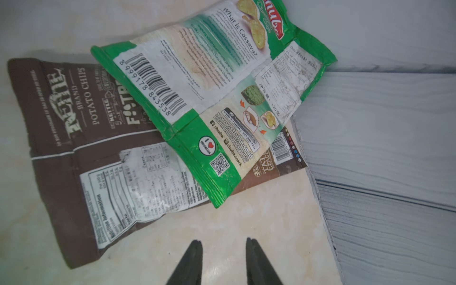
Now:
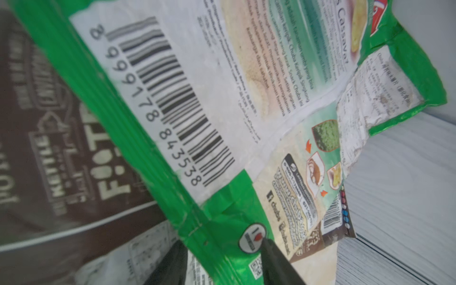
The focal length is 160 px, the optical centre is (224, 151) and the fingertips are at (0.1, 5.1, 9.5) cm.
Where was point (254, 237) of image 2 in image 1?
[208, 145]
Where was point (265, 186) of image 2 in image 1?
[208, 118]
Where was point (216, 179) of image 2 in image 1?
[177, 112]
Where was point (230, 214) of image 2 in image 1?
[188, 129]
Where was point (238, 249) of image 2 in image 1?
[199, 151]
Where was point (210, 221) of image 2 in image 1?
[178, 132]
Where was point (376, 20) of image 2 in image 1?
[280, 29]
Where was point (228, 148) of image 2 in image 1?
[182, 98]
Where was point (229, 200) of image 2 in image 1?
[186, 122]
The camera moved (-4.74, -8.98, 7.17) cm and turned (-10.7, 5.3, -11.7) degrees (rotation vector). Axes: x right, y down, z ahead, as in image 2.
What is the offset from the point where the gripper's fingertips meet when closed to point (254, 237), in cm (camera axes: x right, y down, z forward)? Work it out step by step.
Match in image 1: (208, 145)
Lens distortion: small
Corrected for the turn = (208, 145) rotated by (10.7, -5.3, 11.7) degrees = (197, 110)
Parallax in y = 110 - 237 = -127 px
Pixels from centre = 110 - 151 = -41 px
Depth = (focal length × move down - pixels from centre × move ahead) / parallax = (160 × (-8.98) - (-41) × 7.17) / (-127) = (-1436.8 - (-293.97)) / (-127) = -1142.83 / (-127) = 9.0 cm
Right of the camera ≈ 1.7 cm
Down from the camera ≈ 4.5 cm
From the fingertips = (right, down, depth) - fingertips = (1.7, 4.5, 9.0) - (0.1, 5.1, 9.5) = (1.6, -0.6, -0.5) cm
Between the fingers? yes
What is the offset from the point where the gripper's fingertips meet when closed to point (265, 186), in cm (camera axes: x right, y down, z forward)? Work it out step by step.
Match in image 1: (208, 118)
Lens distortion: small
Corrected for the turn = (208, 118) rotated by (10.7, -5.3, 11.7) degrees = (202, 80)
Parallax in y = 80 - 186 = -106 px
Pixels from centre = 80 - 151 = -71 px
Depth = (focal length × move down - pixels from centre × move ahead) / parallax = (160 × (-8.98) - (-71) × 7.17) / (-106) = (-1436.8 - (-509.07)) / (-106) = -927.73 / (-106) = 8.8 cm
Right of the camera = (x - centre x) × depth / focal length = (265 - 224) × 8.8 / 160 = 2.3 cm
Down from the camera = (y - centre y) × depth / focal length = (186 - 151) × 8.8 / 160 = 1.9 cm
From the fingertips = (right, down, depth) - fingertips = (2.3, 1.9, 8.8) - (0.1, 5.1, 9.5) = (2.2, -3.2, -0.7) cm
Between the fingers? no
